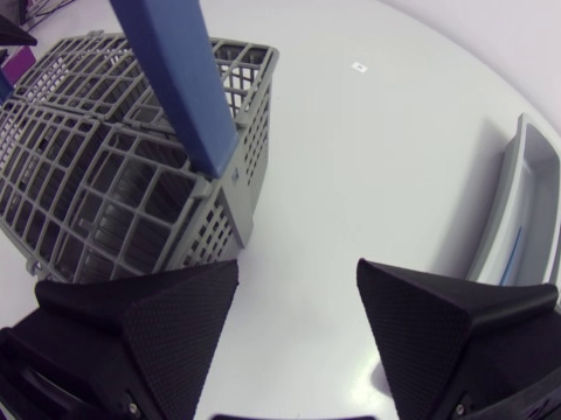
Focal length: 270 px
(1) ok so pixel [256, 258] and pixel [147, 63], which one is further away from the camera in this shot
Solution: Pixel [256, 258], I'd say.
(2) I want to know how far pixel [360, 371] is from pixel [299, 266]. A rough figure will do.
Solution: Looks like 100 millimetres.
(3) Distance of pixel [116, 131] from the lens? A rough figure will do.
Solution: I'd say 104 millimetres.
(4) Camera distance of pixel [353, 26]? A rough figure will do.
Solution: Pixel [353, 26] sits about 336 millimetres away.
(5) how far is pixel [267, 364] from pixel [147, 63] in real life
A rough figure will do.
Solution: Just about 196 millimetres.
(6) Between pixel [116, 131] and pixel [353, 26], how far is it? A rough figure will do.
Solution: That's roughly 394 millimetres.
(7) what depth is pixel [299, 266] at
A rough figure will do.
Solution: 204 millimetres or so.
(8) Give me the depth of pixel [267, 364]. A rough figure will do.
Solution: The camera is 175 millimetres from pixel [267, 364].
